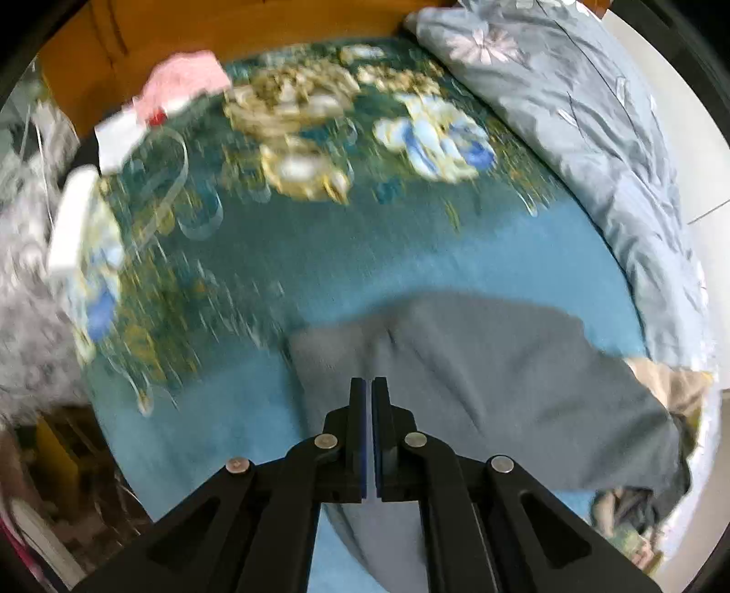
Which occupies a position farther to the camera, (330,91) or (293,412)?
(330,91)

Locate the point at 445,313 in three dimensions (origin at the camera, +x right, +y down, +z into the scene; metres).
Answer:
(0.075, 0.002, 0.252)

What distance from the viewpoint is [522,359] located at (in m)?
0.248

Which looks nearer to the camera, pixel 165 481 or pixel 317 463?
pixel 317 463

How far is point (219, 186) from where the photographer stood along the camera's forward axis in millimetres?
258

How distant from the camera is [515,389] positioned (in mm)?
238

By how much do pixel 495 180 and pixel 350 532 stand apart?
0.452 meters

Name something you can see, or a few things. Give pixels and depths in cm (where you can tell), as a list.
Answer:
- grey-blue flowered quilt (593,136)
- teal floral bedspread (410,255): 27.8 cm
- grey sweater (479,373): 23.7 cm
- wooden headboard (227,23)

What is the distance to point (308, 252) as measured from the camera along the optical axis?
0.258 meters

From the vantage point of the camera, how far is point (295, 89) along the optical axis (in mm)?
312

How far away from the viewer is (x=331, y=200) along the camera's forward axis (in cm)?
27.6

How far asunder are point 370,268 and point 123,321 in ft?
0.866

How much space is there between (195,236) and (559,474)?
476 mm

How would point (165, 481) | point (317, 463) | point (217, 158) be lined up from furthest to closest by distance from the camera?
point (217, 158) > point (165, 481) > point (317, 463)

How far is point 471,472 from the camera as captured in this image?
0.214ft

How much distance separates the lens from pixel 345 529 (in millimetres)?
194

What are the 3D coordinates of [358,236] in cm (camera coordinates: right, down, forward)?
(-0.6, -7.4, 27.2)

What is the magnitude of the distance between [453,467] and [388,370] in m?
0.166
